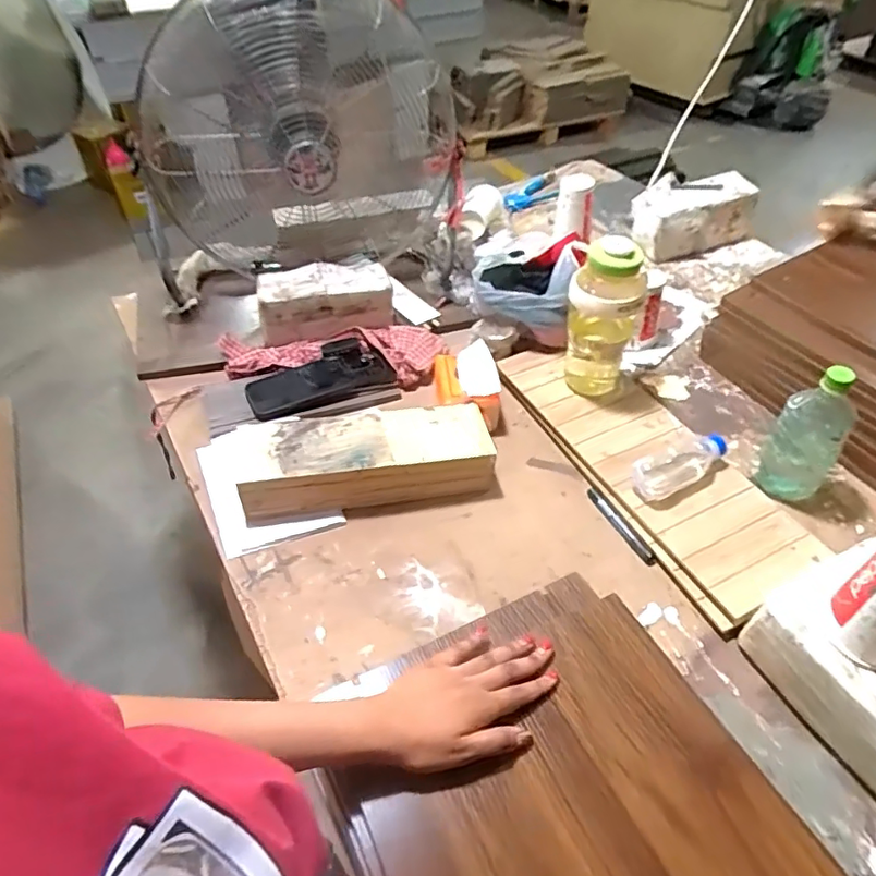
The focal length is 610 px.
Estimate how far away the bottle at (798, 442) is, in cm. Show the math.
Edges: (847, 366), (774, 498)
True size ≈ 20.1 cm
Size in pixels = √((847 - 774)² + (498 - 366)²) = 151 px
Depth = focal length × true size / size in pixels = 610 × 20.1 / 151 = 81.2 cm
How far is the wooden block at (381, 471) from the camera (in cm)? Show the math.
Edges: (235, 480), (494, 444)
True size ≈ 36.0 cm
Size in pixels = √((494 - 235)² + (480 - 444)²) = 261 px
Depth = focal length × true size / size in pixels = 610 × 36.0 / 261 = 84.1 cm
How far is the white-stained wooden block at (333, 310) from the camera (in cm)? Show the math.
Edges: (258, 311), (393, 290)
True size ≈ 23.9 cm
Size in pixels = √((393 - 258)² + (311 - 290)²) = 137 px
Depth = focal length × true size / size in pixels = 610 × 23.9 / 137 = 106.4 cm
